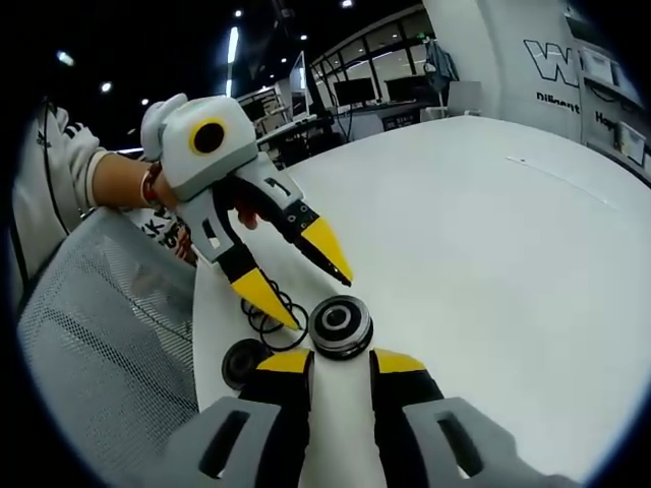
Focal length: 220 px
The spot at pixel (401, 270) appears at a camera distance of 17.3 cm.
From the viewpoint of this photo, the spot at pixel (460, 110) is 153.1 cm away.
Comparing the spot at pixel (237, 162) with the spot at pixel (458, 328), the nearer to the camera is the spot at pixel (458, 328).
